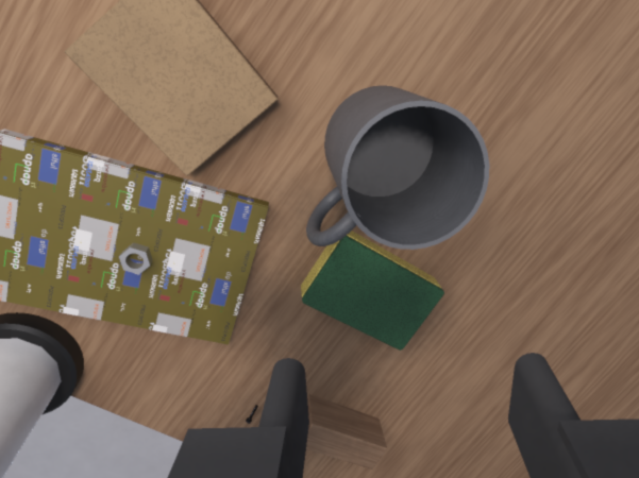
Operator: How far are the tips of the gripper jaws from the sponge at (371, 290), in cm? Reply in plain English.
Robot: The gap is 29.1 cm.
Operator: Of the bolt at (251, 415) and the book at (96, 217), which do my fingertips lie closer to? Reply in plain English.
Robot: Pretty sure it's the book.
Operator: Measure how far the mug at (401, 170) is from the gripper's fingertips. Use cm. Reply in plain English.
Robot: I estimate 29.8 cm.
Operator: How far back from the lens is the box at (172, 73), in cm? Reply in plain English.
Robot: Looks like 32.2 cm.
Operator: Please report the up or down distance, in the wrist camera image, between the gripper's pointing line and the box at (172, 73). Use cm. Reply in plain English.
Robot: Around 5.0 cm up, I think.
Operator: Tell me how far the end effector's fingertips are from the nut at (134, 266). Use cm. Reply in plain English.
Robot: About 32.0 cm from the nut at (134, 266).
